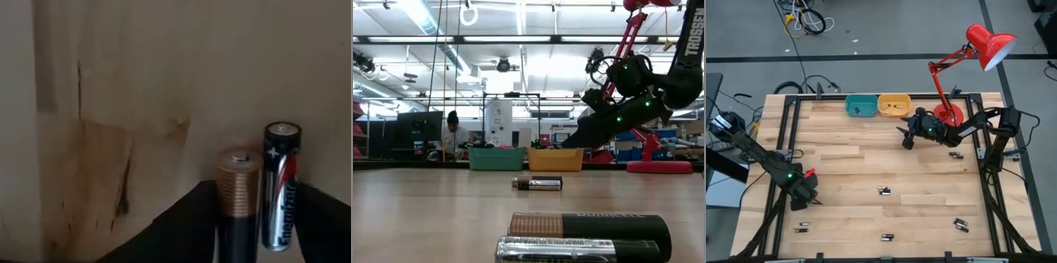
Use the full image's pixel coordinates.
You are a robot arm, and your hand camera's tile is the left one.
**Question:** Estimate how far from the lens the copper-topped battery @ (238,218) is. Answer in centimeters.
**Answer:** Approx. 9.2 centimeters.

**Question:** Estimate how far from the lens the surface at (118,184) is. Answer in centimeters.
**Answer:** Approx. 10.6 centimeters.

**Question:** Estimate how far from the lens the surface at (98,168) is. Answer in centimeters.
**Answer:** Approx. 10.5 centimeters.

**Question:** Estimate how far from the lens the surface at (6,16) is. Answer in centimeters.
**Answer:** Approx. 9.0 centimeters.

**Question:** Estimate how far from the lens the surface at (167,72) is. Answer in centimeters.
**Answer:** Approx. 8.9 centimeters.

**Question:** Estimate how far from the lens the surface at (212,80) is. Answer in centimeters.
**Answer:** Approx. 8.7 centimeters.

